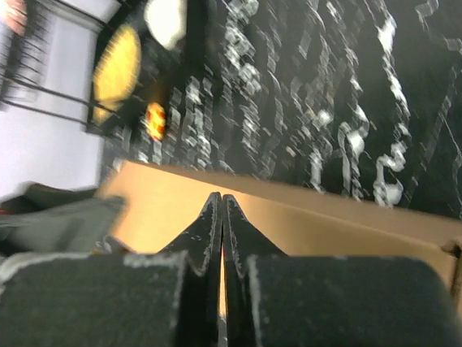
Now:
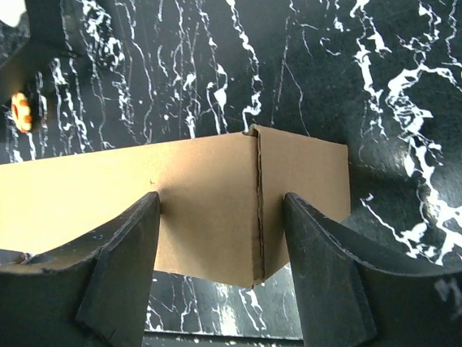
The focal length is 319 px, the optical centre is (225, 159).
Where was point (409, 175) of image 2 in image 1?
out of view
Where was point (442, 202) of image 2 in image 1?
out of view
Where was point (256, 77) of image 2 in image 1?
[403, 128]
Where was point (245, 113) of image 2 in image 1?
[383, 165]
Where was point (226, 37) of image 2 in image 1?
[372, 79]
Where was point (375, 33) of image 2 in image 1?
out of view
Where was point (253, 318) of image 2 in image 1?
out of view
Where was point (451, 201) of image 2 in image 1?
out of view
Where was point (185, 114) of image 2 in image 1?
[312, 153]
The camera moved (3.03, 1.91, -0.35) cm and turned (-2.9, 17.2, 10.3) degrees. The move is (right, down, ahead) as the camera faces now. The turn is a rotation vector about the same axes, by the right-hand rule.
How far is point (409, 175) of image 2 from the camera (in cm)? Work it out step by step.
Same point in image 1: out of view, so can't triangulate
Estimated depth ≈ 25.2 cm
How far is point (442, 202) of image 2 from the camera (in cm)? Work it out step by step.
Same point in image 1: out of view, so can't triangulate
Estimated depth ≈ 24.1 cm
